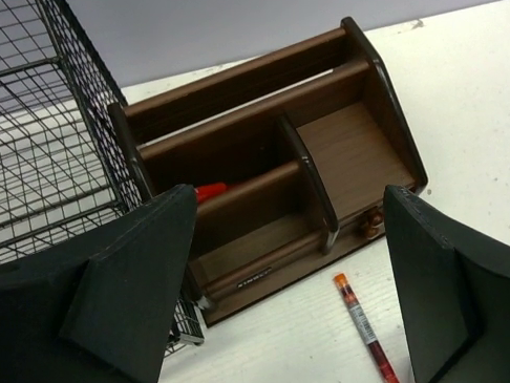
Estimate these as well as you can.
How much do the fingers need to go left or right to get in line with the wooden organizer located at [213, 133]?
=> left by 5.4 cm
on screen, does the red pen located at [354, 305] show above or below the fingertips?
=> below
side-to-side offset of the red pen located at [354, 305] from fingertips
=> right by 4.7 cm
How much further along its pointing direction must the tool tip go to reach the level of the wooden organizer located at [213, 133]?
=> 9.7 cm
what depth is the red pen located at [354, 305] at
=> 33.8 cm
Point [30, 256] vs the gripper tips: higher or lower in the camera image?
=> lower
